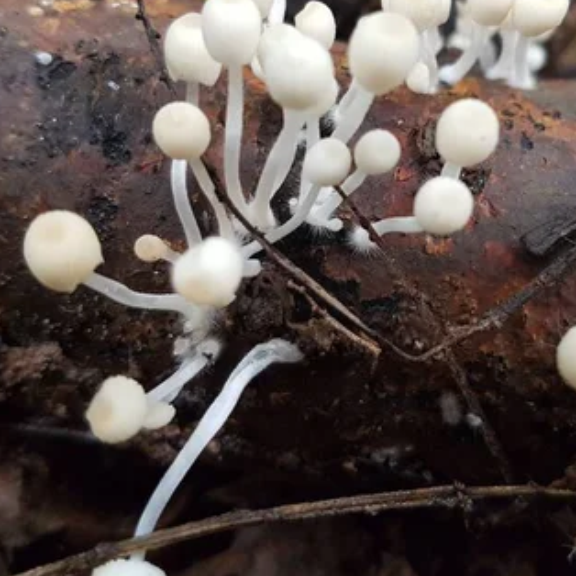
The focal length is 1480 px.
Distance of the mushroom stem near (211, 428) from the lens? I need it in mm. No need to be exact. 138
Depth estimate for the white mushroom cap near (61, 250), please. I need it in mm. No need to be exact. 123
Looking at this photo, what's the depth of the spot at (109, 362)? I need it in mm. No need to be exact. 149
